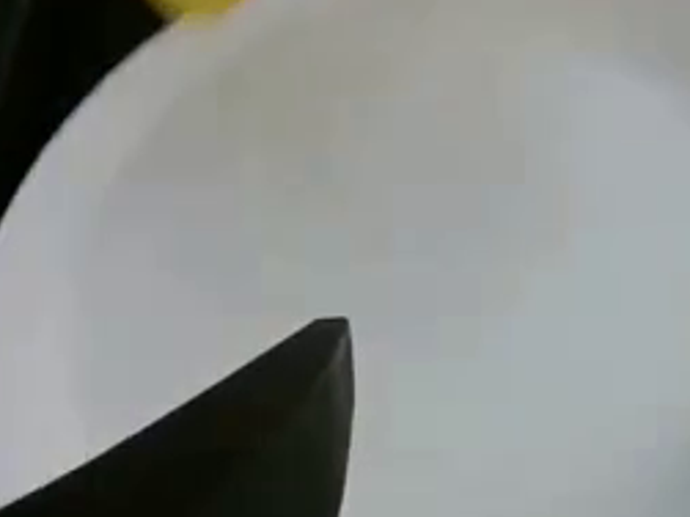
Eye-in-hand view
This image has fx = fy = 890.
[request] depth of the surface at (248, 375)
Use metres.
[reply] 0.092 metres
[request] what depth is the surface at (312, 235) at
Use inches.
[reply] 10.9 inches
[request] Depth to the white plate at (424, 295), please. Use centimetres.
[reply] 29.5 centimetres
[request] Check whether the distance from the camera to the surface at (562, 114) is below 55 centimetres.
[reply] yep
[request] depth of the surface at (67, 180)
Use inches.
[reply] 9.4 inches
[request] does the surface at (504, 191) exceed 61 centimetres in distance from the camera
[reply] nope
